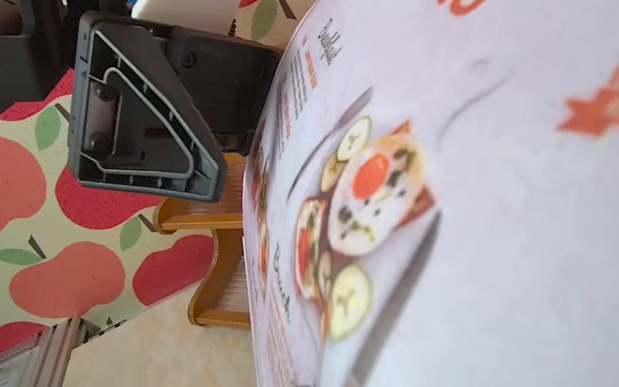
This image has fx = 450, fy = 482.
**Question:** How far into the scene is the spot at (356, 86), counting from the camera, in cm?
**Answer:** 11 cm.

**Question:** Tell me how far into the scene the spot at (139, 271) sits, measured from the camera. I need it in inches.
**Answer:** 31 in.

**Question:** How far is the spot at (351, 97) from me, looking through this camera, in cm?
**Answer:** 11 cm.

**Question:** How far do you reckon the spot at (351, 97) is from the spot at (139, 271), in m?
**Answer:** 0.77 m.

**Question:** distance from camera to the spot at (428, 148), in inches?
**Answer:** 3 in.

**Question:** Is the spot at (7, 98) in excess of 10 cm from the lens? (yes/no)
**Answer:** Yes.

